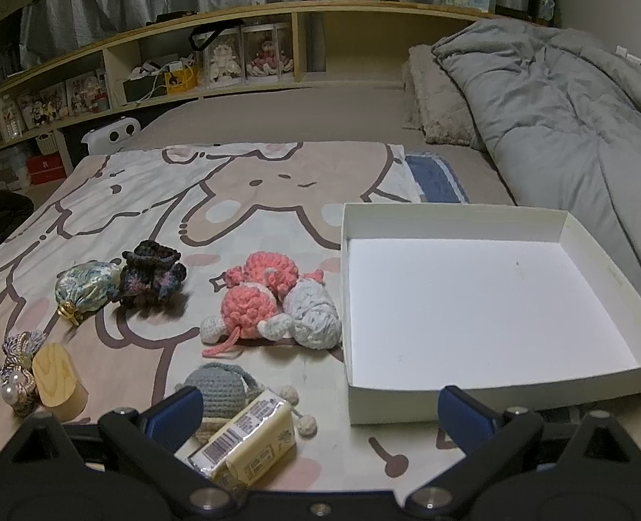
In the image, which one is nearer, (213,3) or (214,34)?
(214,34)

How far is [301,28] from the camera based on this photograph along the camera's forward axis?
1.071m

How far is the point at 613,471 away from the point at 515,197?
2.030ft

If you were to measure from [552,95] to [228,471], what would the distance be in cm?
83.3

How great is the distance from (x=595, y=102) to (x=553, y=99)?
0.302 feet

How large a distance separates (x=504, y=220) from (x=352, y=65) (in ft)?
3.664

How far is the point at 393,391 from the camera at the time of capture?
236 mm

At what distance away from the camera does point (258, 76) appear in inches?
47.47

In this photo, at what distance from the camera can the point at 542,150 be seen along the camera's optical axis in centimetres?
54.0

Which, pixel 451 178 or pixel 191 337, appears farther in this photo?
pixel 451 178

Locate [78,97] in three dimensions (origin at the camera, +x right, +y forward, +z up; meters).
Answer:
(-1.000, 1.239, 0.708)

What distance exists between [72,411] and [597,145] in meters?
0.783

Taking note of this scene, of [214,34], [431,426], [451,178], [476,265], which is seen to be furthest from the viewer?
[214,34]

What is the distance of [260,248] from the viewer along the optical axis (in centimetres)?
47.1

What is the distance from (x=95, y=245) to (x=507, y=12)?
1.415 meters

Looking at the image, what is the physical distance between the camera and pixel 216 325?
0.342 m

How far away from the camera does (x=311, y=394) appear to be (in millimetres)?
298

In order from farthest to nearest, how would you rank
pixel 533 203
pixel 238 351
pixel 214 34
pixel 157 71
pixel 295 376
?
pixel 157 71 → pixel 214 34 → pixel 533 203 → pixel 238 351 → pixel 295 376

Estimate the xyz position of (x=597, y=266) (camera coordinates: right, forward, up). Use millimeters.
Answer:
(333, 368, 2)

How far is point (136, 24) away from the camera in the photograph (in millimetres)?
1241

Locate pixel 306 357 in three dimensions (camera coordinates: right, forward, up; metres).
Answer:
(-0.012, 0.330, -0.086)

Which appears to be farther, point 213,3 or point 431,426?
point 213,3

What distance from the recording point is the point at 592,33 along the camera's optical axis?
2.902 feet
